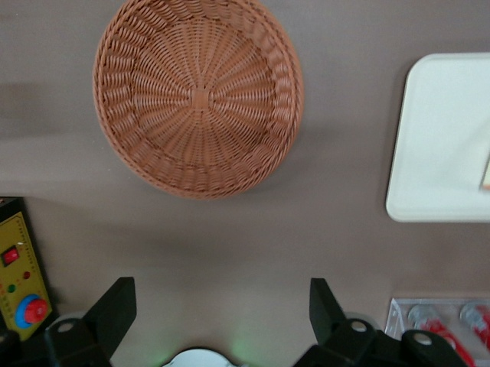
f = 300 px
Operator: Range to the basket at pixel 197,95?
Robot: 451 millimetres
Operator: how much do we translate the arm in the plane normal to the approach direction to target the basket at pixel 197,95
Robot: 61 millimetres to the left; 142 millimetres up
